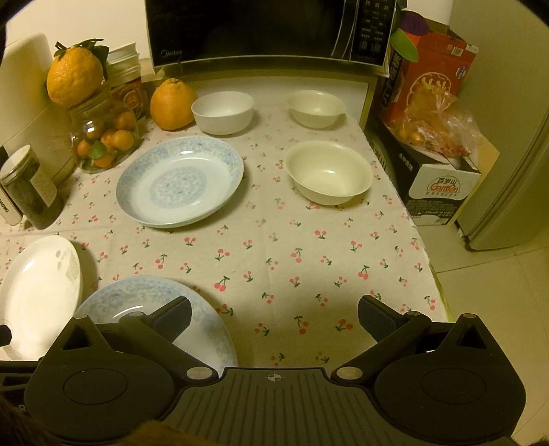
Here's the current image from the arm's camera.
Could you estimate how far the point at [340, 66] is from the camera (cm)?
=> 44.7 cm.
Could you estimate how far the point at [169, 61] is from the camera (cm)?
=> 35.2 cm.
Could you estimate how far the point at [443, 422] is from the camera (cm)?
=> 3.3 cm.
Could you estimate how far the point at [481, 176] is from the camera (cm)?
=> 55.3 cm.
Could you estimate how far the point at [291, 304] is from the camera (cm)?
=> 24.2 cm.
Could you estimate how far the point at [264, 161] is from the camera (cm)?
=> 37.1 cm.
